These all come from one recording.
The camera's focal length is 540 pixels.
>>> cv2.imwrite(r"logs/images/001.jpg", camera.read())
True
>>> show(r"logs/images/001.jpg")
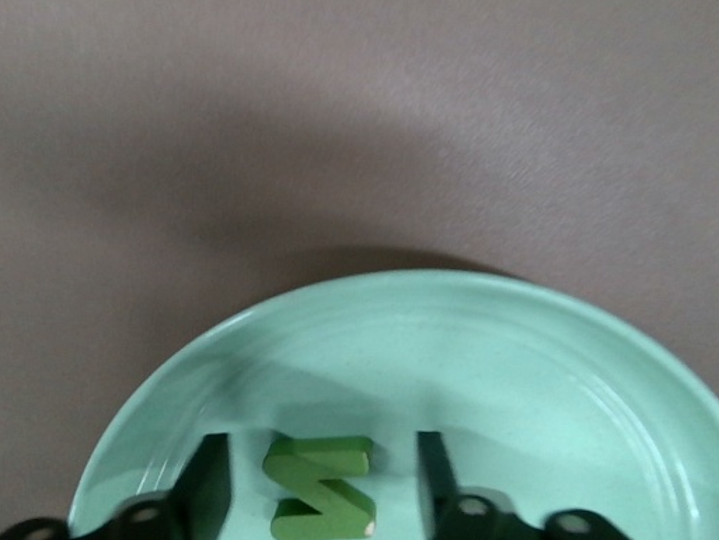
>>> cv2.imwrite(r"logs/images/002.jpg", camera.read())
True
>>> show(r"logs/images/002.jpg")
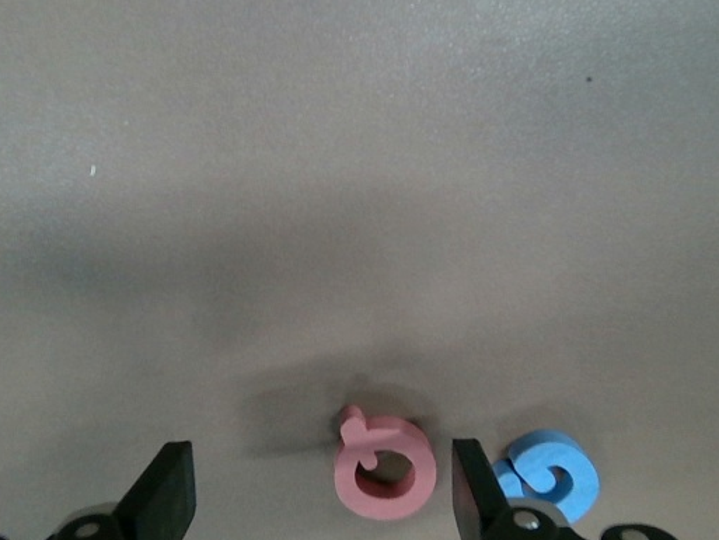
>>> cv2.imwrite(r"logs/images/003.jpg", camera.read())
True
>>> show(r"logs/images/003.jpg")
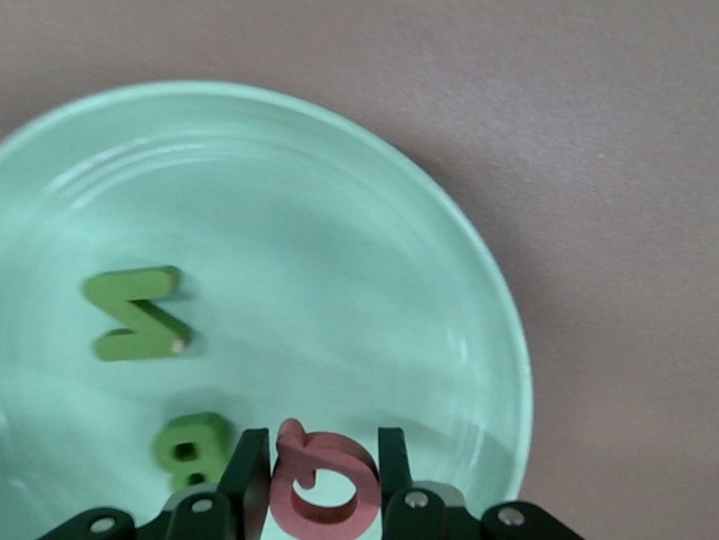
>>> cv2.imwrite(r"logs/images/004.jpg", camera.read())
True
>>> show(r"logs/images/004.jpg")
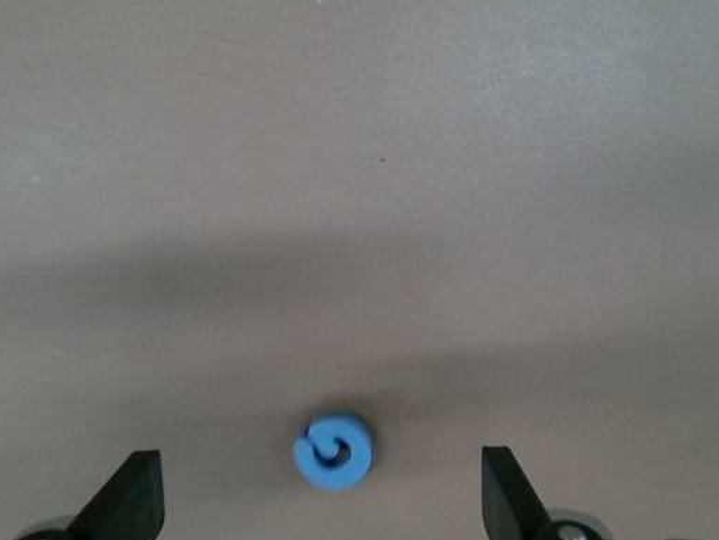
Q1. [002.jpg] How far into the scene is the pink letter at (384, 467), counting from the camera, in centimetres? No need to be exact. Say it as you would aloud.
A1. Eighteen centimetres

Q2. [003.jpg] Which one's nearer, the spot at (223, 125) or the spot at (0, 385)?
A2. The spot at (223, 125)

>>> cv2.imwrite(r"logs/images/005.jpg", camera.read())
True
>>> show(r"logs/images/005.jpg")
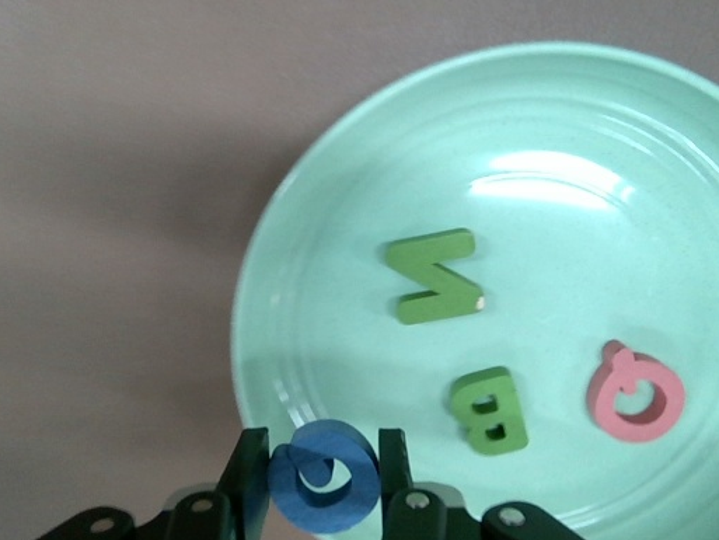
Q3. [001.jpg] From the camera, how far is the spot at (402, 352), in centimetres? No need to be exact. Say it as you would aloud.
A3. Sixteen centimetres

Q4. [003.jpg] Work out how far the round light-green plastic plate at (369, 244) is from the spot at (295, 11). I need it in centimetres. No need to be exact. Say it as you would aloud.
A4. Eight centimetres

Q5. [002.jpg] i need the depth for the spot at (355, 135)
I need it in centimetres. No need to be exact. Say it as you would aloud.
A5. Fifteen centimetres

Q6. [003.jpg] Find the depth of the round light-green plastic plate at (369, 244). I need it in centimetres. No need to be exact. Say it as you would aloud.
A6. Seventeen centimetres

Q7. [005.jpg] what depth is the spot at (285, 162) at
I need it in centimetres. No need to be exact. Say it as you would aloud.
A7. Nineteen centimetres

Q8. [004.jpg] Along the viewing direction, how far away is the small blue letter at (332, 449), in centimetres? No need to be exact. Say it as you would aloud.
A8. Twenty-three centimetres

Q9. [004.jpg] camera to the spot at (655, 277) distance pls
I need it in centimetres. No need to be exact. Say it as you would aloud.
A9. Twenty-two centimetres

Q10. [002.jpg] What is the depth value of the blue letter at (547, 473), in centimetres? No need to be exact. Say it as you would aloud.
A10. Seventeen centimetres

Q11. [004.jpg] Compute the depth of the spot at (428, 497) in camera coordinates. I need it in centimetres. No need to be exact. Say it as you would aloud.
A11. Twenty-four centimetres

